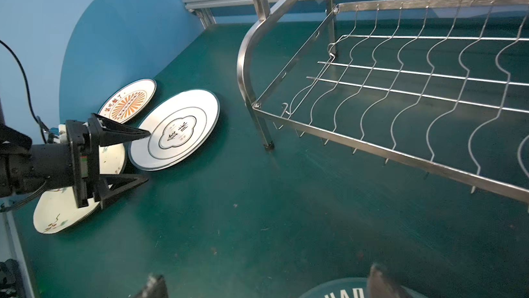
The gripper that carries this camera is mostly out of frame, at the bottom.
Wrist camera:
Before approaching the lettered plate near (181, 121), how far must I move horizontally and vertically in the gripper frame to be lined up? Left by 0.173 meters and down by 0.045 meters.
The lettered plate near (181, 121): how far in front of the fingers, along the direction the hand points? 0.390 meters.
